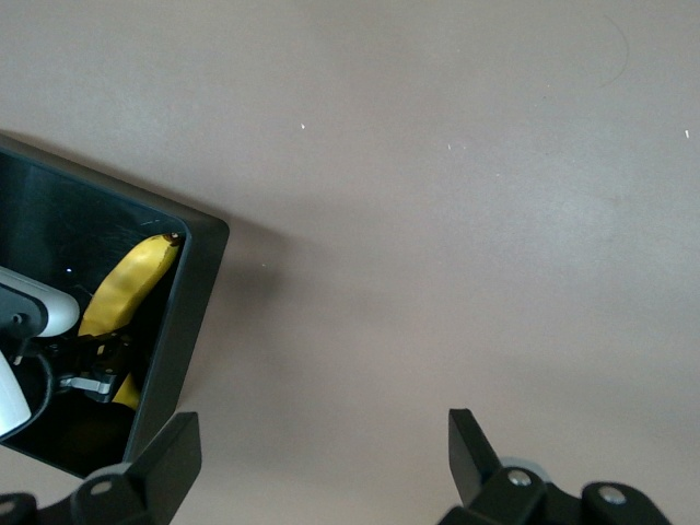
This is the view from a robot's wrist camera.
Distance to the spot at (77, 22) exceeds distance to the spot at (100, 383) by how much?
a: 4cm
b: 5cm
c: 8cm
b

